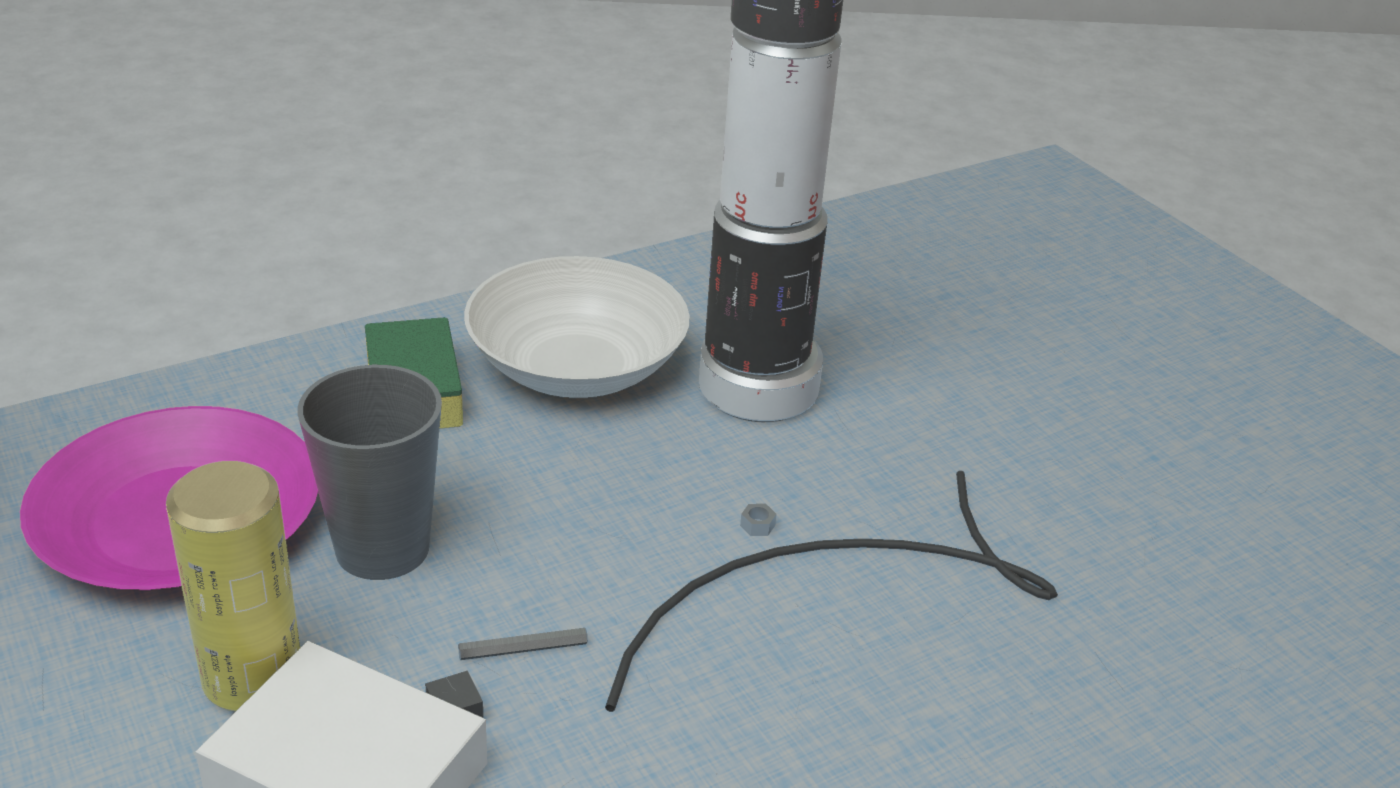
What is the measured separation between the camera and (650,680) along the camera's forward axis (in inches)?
32.65

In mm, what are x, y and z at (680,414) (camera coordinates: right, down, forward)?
(-13, 14, 1030)

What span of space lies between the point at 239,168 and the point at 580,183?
626 mm

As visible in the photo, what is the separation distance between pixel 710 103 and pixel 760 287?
220.1 centimetres

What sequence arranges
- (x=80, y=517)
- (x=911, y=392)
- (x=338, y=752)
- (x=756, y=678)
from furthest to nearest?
(x=911, y=392)
(x=80, y=517)
(x=756, y=678)
(x=338, y=752)

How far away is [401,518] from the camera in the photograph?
853 mm

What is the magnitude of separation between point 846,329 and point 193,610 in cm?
54.6

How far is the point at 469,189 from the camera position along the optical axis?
2745mm

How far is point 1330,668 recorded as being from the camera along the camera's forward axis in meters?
0.87

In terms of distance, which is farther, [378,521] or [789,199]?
[789,199]

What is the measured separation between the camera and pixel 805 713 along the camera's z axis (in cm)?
81.6

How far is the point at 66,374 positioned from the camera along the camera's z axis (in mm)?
2217

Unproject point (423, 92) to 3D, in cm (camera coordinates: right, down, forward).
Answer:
(-56.5, -61.6, 306.4)

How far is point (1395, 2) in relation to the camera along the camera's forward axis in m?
3.59

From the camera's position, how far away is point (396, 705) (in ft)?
2.49

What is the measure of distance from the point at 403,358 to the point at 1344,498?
0.64 meters

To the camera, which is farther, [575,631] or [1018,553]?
[1018,553]
